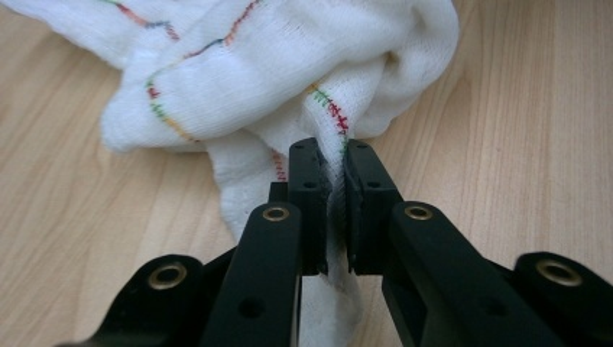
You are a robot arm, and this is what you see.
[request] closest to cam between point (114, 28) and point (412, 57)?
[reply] point (412, 57)
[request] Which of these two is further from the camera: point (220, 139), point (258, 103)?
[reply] point (220, 139)
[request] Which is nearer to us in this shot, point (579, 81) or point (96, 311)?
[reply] point (96, 311)
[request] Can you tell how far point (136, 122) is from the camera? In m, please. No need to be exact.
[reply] 0.10
